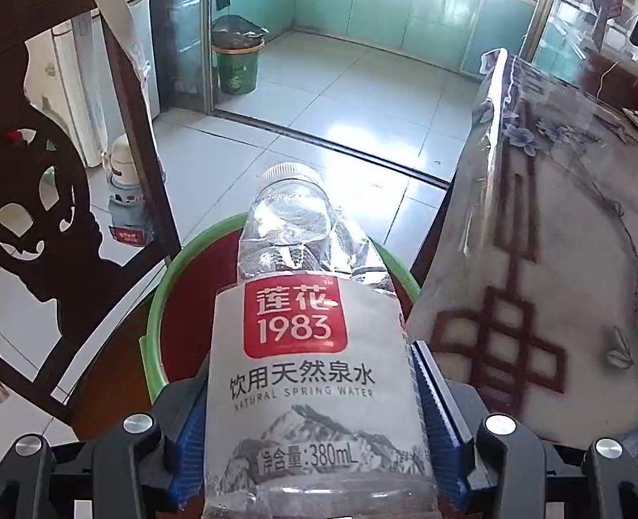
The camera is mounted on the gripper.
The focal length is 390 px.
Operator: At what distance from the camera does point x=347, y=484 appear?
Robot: roughly 63 millimetres
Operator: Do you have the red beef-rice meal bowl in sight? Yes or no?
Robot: no
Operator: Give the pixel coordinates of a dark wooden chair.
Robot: x=3, y=157
